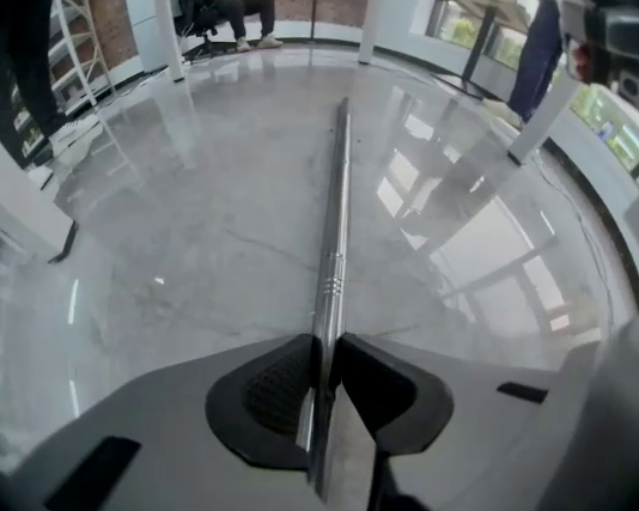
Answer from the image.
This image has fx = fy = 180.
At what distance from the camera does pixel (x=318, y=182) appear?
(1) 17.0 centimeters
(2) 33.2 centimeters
(1)
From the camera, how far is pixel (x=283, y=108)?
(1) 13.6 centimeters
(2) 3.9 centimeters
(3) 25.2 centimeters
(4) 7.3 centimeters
(3)
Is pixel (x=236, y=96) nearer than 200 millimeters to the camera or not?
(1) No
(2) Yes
(1)
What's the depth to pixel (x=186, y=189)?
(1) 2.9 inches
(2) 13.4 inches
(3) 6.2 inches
(3)
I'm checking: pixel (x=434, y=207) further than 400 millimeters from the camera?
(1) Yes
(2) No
(2)
